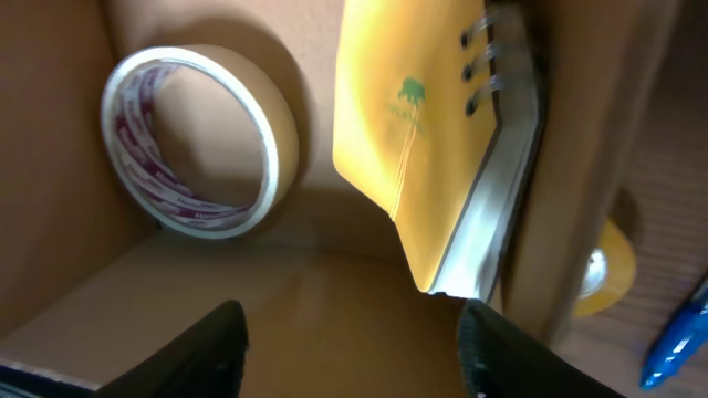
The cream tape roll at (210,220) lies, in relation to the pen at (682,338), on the left side of it in the image.
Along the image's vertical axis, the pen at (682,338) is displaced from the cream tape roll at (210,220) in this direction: down.
